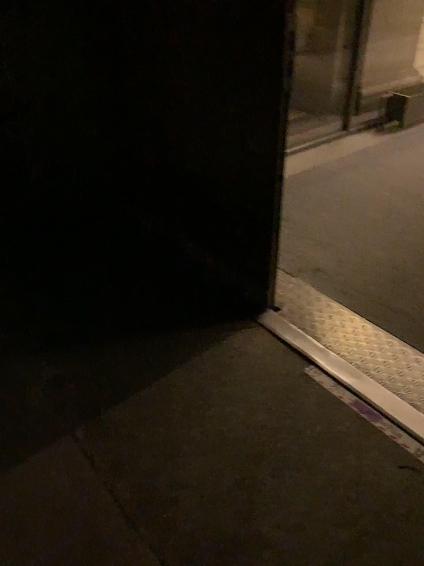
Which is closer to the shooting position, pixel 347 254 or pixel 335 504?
pixel 335 504

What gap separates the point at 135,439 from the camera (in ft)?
4.85

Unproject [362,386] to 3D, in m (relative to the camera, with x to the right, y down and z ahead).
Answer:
(0.52, 0.38, 1.62)

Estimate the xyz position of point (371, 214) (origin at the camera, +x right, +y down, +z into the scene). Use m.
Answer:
(0.94, -0.37, 2.77)

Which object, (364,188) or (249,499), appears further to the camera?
(364,188)

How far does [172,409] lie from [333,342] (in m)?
0.69

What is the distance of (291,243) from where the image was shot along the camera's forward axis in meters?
2.53

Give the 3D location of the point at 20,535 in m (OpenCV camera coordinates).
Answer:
(-0.52, 0.70, 1.27)

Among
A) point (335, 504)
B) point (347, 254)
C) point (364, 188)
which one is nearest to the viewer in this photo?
point (335, 504)

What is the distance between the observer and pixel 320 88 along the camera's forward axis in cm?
444

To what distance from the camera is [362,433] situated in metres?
1.47

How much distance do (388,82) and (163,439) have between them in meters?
4.58

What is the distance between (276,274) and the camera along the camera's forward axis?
2.24 metres

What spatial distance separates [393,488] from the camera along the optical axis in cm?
132

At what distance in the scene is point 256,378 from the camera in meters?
1.68

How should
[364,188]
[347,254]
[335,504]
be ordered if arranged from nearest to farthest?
1. [335,504]
2. [347,254]
3. [364,188]

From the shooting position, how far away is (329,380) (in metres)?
1.65

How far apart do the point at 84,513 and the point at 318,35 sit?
433 cm

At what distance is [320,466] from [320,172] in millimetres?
2342

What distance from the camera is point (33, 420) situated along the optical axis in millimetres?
1565

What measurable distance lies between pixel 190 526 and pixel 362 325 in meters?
1.09

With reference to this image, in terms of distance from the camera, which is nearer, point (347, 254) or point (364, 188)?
point (347, 254)

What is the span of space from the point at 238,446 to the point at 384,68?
4.48 metres
